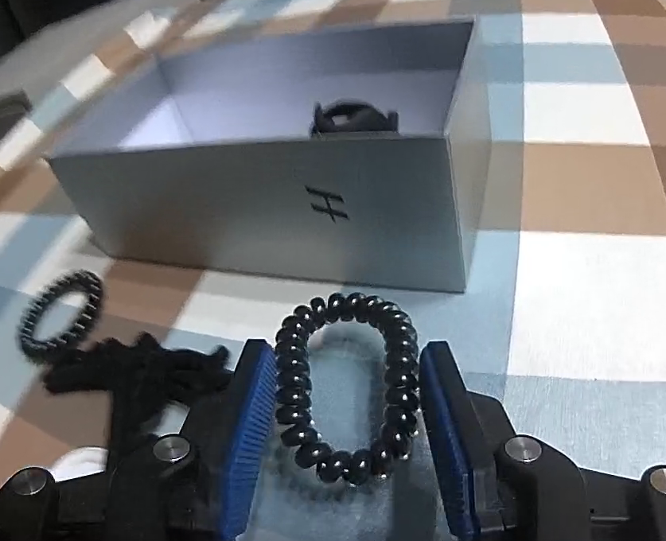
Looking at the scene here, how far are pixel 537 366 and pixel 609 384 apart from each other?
0.078 ft

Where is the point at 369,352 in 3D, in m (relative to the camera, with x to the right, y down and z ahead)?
(0.012, 0.027, 0.160)

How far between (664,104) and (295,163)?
20.4 cm

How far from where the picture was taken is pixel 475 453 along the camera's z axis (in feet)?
0.253

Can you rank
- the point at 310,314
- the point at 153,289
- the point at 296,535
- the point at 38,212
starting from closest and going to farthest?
1. the point at 296,535
2. the point at 310,314
3. the point at 153,289
4. the point at 38,212

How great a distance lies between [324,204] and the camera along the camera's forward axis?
155 millimetres

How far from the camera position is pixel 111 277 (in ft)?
0.737

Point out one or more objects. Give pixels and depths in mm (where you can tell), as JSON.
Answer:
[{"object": "black spiral hair tie", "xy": [348, 387]}, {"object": "open grey box", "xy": [273, 184], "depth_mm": 155}]

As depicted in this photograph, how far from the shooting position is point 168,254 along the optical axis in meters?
0.212

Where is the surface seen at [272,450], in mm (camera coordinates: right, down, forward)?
(-19, 56, 144)

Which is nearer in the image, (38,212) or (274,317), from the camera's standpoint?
(274,317)

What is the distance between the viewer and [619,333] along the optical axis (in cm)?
13.6

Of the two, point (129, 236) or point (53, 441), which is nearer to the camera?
point (53, 441)

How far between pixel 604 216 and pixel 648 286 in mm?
38

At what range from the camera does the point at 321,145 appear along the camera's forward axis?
0.451ft

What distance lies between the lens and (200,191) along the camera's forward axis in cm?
17.1

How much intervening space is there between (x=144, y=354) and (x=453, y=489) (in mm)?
116

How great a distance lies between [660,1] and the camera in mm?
303
